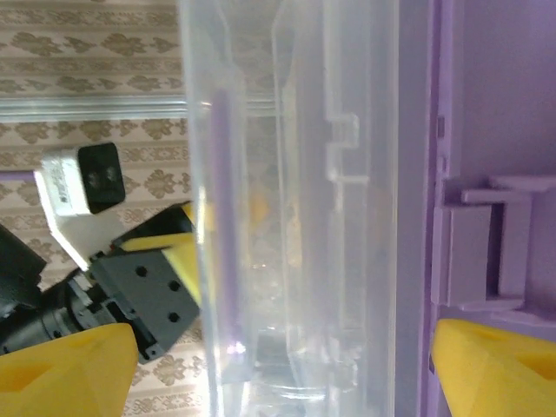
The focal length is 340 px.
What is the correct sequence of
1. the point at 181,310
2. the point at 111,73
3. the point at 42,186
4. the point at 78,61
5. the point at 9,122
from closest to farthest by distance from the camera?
the point at 181,310 → the point at 42,186 → the point at 78,61 → the point at 111,73 → the point at 9,122

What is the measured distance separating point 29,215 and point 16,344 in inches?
24.65

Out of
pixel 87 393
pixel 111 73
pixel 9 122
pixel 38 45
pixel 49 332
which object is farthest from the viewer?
pixel 9 122

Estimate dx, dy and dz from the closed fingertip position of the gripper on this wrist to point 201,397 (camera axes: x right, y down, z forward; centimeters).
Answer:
(-18.1, 39.2, 66.7)

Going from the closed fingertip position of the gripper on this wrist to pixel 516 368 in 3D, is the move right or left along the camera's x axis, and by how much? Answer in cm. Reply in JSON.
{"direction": "right", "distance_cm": 4.4}

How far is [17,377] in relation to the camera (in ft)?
0.232

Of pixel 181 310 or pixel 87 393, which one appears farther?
pixel 181 310

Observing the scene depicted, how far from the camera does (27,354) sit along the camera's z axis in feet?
0.238

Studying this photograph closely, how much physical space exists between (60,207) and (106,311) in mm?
68

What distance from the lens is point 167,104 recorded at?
779 millimetres

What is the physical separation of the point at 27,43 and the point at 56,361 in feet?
2.170

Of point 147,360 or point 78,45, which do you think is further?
point 78,45

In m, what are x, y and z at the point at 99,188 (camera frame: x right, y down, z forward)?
(-0.111, -0.012, 0.207)

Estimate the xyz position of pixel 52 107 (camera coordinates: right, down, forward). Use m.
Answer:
(-0.497, -0.220, 0.731)

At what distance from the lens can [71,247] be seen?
0.665 ft

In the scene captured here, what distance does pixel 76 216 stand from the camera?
0.207 metres

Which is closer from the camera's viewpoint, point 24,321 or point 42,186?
point 42,186

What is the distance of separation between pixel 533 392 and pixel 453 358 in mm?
26

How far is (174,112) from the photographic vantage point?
78.9cm

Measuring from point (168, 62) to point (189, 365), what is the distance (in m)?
0.642

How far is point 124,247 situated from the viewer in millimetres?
179

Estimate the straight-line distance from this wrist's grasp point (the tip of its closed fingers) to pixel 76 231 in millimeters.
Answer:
171

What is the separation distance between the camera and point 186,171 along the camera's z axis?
800 millimetres

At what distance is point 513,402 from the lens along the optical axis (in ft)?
0.208

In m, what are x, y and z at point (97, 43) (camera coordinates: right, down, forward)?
(-0.303, -0.272, 0.556)

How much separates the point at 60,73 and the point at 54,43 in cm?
10.7

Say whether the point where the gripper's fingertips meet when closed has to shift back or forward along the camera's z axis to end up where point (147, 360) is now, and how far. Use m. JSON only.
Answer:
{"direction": "forward", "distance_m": 0.090}
